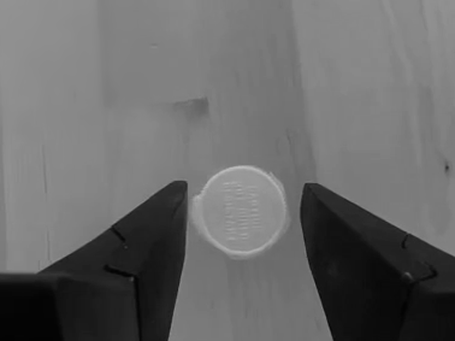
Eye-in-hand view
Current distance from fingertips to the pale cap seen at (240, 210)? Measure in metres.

Approx. 0.012m.

